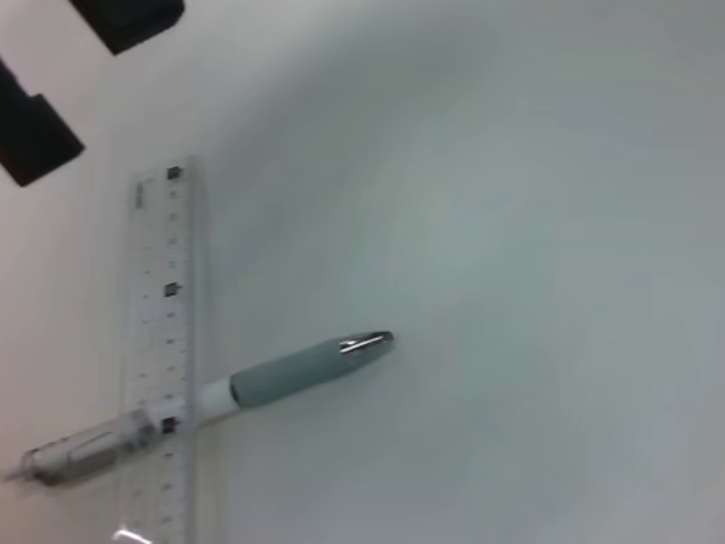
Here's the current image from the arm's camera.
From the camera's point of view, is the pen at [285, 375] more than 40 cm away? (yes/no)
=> No
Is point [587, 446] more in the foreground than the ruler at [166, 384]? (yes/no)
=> Yes
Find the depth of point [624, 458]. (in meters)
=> Maybe 0.265 m.
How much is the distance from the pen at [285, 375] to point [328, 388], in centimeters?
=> Somewhere around 1.5 cm.
